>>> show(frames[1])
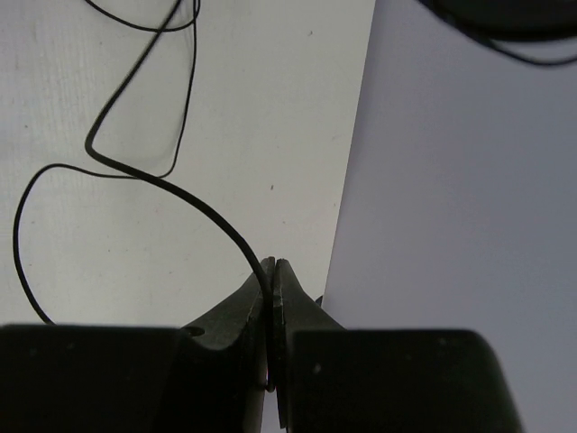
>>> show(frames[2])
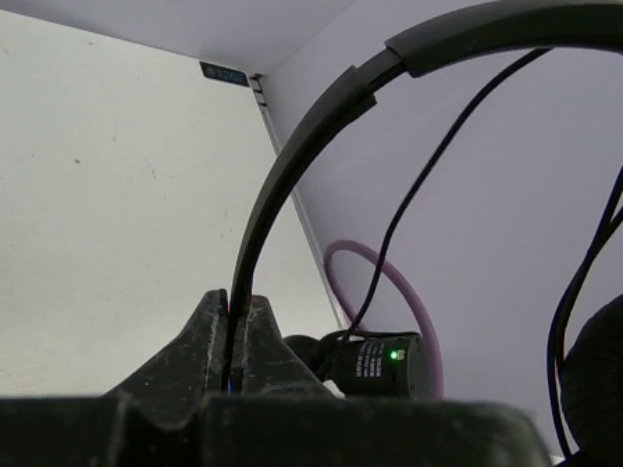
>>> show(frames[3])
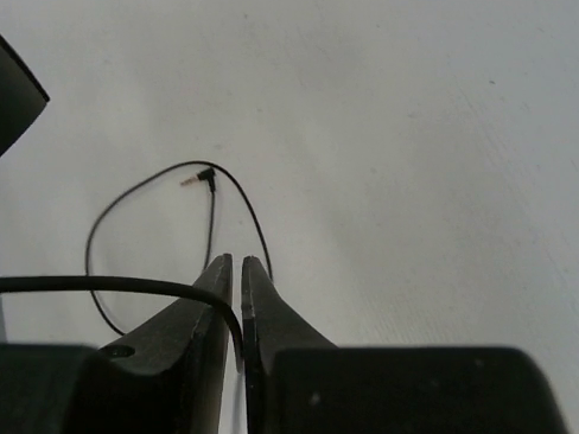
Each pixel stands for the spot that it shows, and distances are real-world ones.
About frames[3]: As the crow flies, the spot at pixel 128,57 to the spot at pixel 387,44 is 22.4 centimeters.
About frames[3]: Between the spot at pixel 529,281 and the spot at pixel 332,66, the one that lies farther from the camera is the spot at pixel 332,66.
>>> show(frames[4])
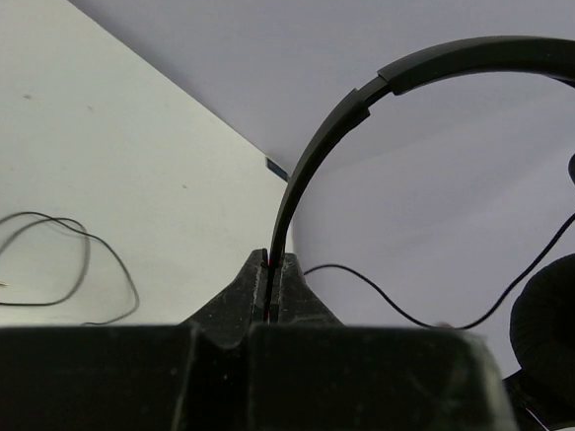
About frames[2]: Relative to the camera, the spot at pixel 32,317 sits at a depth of 54.1 centimeters.
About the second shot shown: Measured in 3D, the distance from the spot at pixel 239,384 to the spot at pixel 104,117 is 71.3 centimeters.
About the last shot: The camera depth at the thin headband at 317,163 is 11.1 centimeters.
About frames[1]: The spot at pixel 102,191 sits 29.9 centimeters from the camera.
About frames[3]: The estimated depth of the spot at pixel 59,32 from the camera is 42.8 centimeters.
